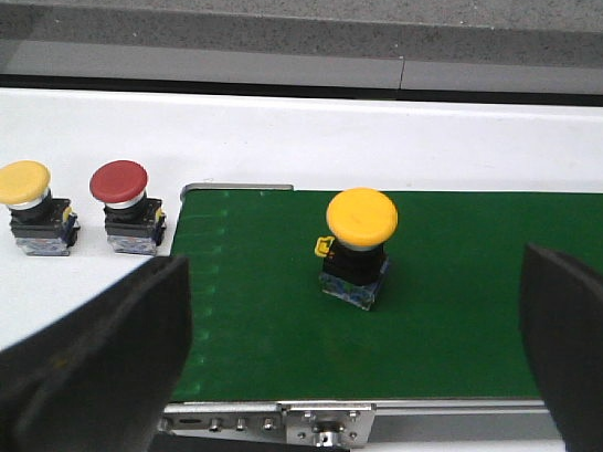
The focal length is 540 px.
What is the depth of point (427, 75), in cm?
55.1
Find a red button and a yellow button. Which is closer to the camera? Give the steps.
Red button: pixel (118, 181), depth ≈ 38.4 cm
Yellow button: pixel (361, 214), depth ≈ 29.3 cm
Comparison: 29.3 < 38.4
Answer: yellow button
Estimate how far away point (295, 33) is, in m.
0.51
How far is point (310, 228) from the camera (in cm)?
37.1
